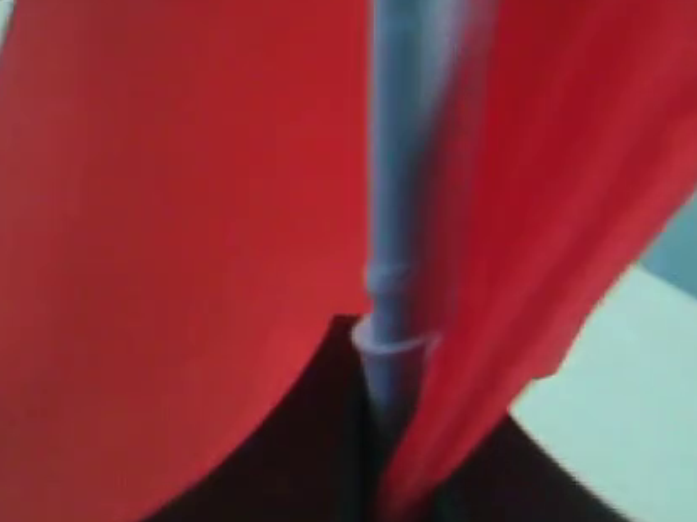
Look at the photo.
### Looking at this photo, what's the depth of the spot at column 325, row 408? A rough figure will do.
~4 inches

### camera to the spot at column 354, row 347 longer than camera to the spot at column 462, row 480? Write 1 for yes and 0 for no.
1

### How far is the spot at column 598, row 393 to the spot at column 354, row 347? A rough figure will do.
~14 inches

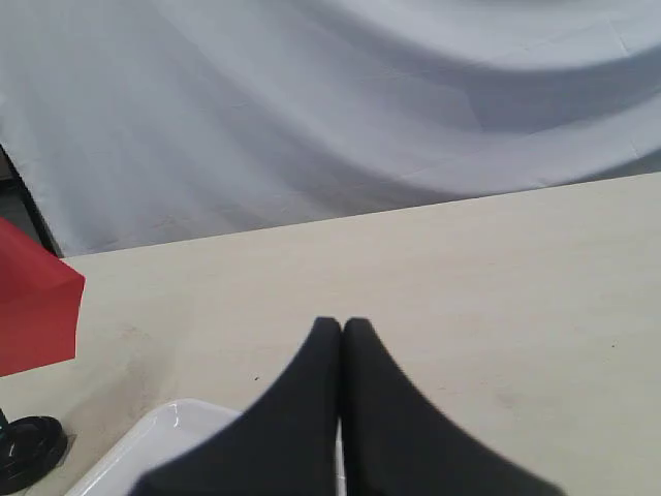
### Looking at this photo, what's the depth of the spot at column 602, row 270? A rough figure will do.
~20 inches

### camera to the spot at column 167, row 223 longer than camera to the spot at column 71, row 26? Write 1 for yes and 0 for no.
1

### How far is the spot at column 153, row 248 to the spot at column 167, row 223? A rough figure will do.
~19 inches

